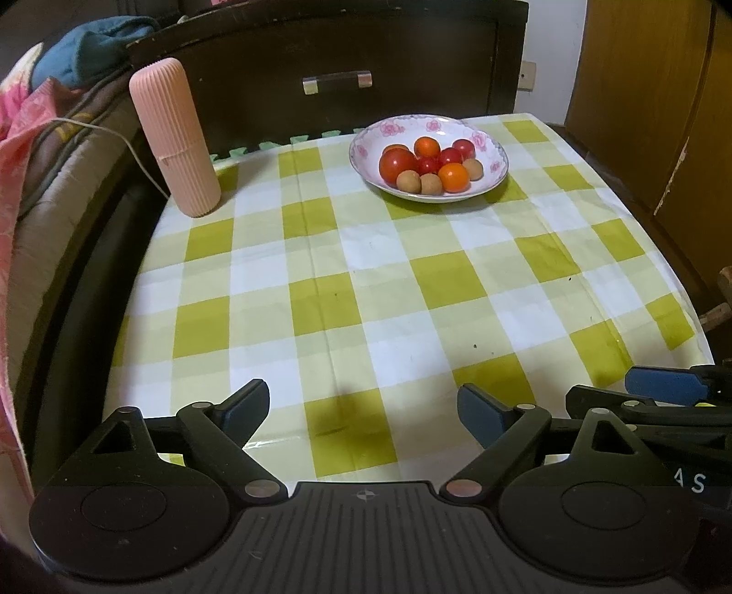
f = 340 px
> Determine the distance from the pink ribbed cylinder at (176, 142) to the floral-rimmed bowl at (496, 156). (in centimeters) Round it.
approx. 35 cm
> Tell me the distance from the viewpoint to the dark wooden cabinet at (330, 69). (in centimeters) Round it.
approx. 37 cm
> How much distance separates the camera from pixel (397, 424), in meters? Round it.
approx. 0.23 m
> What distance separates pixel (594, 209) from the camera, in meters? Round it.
approx. 0.34 m
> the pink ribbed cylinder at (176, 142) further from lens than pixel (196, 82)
nope
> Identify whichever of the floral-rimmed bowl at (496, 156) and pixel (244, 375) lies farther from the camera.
the floral-rimmed bowl at (496, 156)
